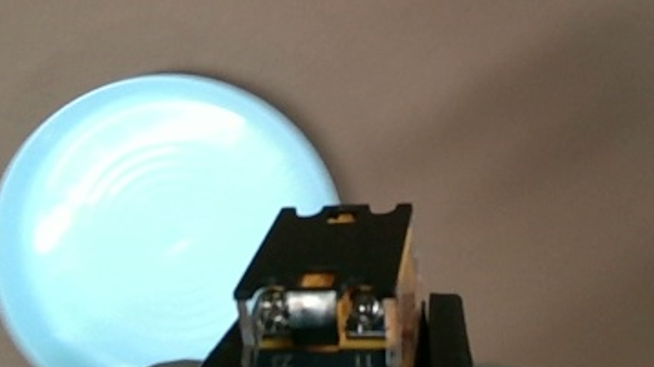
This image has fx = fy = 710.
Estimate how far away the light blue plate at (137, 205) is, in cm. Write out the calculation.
Real size ≈ 18.1 cm
Opposite edges: (26, 353), (248, 94)
Apparent size = √((248 - 26)² + (353 - 94)²) = 341 px
Depth = focal length · real size / apparent size = 710 · 18.1 / 341 = 37.7 cm
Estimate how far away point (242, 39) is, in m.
0.39
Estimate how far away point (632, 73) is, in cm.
40.3
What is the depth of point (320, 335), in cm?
11.3
